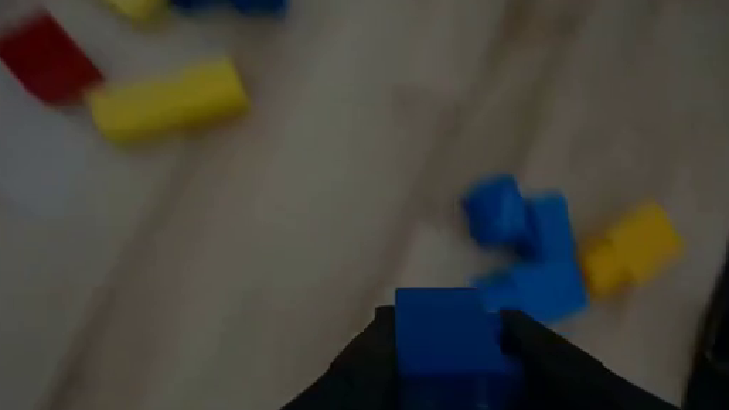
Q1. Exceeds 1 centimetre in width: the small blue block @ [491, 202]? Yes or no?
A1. Yes.

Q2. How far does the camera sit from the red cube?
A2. About 22.5 centimetres.

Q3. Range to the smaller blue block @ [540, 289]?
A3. About 24.4 centimetres.

